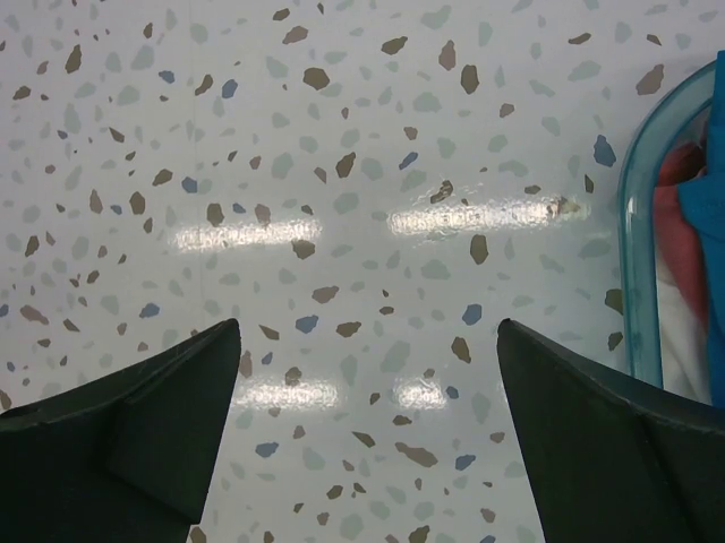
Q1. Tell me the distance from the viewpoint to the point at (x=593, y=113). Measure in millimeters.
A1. The point at (x=593, y=113) sits 294 mm from the camera.

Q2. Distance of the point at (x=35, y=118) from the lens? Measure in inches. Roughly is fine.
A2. The range from the camera to the point at (x=35, y=118) is 15 in.

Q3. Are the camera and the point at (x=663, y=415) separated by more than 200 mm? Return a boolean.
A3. false

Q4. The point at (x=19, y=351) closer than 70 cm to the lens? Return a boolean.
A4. true

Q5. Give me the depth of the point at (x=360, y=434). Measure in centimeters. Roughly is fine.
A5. The point at (x=360, y=434) appears at a camera distance of 33 cm.

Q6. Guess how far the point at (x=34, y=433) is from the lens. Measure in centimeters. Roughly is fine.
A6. The camera sees the point at (x=34, y=433) at a depth of 6 cm.

